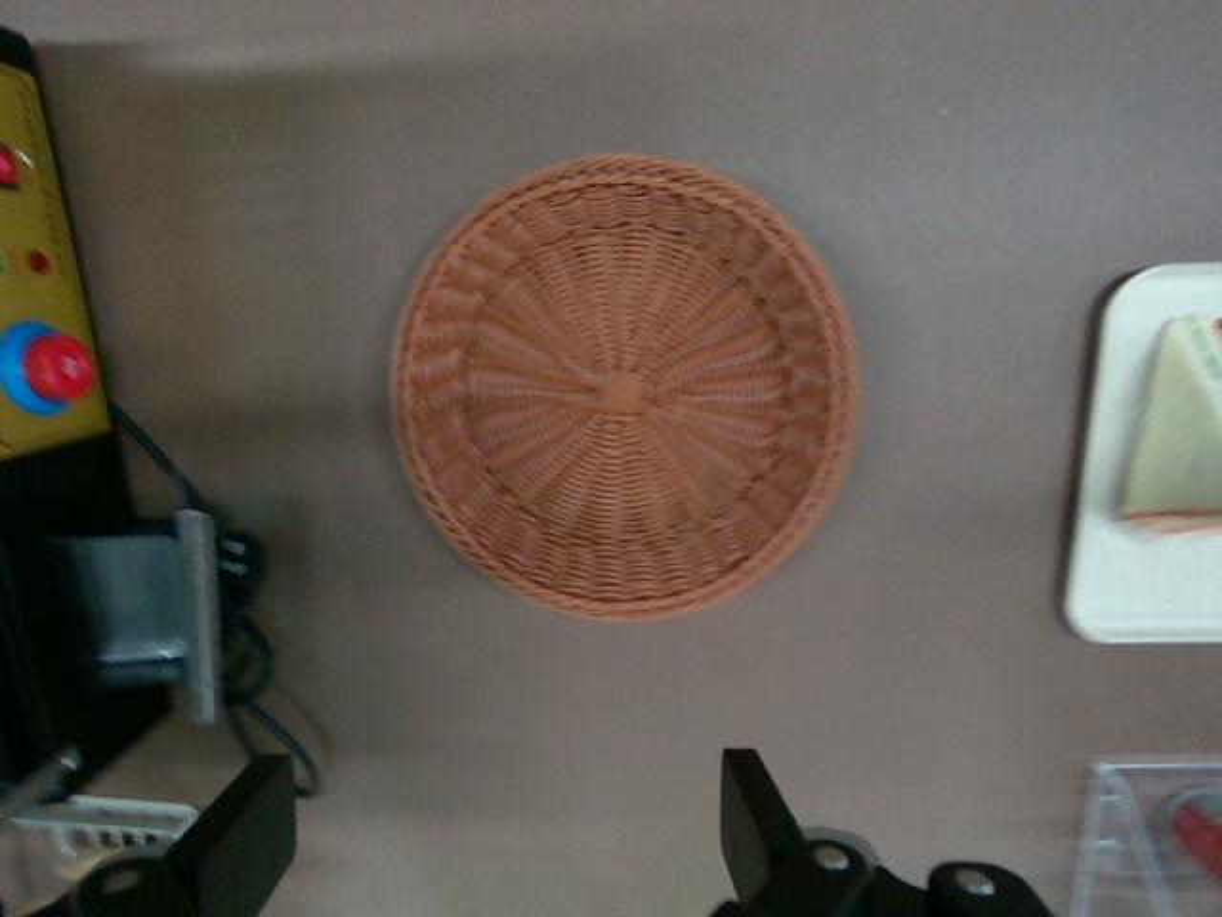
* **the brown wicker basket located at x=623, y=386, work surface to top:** 6 cm
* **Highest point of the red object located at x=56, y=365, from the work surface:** 9 cm
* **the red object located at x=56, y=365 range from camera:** 46 cm
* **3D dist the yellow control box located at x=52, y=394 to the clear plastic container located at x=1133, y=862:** 85 cm
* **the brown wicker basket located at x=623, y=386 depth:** 50 cm
